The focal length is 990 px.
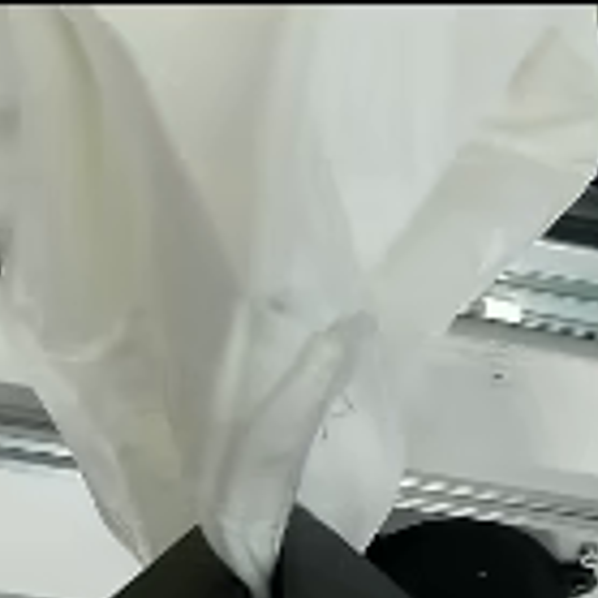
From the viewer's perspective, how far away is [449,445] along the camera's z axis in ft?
1.407

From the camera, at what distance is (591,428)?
425 mm

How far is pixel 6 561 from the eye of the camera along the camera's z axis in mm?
467

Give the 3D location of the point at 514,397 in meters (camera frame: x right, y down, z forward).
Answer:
(0.091, 0.042, 0.417)

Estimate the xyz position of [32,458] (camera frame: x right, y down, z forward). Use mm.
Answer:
(-120, 71, 433)

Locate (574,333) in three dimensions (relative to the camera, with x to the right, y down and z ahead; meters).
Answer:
(0.111, 0.014, 0.406)

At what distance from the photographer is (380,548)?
439 mm

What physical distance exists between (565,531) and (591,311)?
0.345 feet

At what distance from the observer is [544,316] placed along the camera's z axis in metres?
0.401

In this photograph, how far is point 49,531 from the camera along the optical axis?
1.499ft

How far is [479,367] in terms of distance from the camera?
0.410 metres

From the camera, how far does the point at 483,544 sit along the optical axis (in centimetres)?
43.0

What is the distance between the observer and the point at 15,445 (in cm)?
43.0
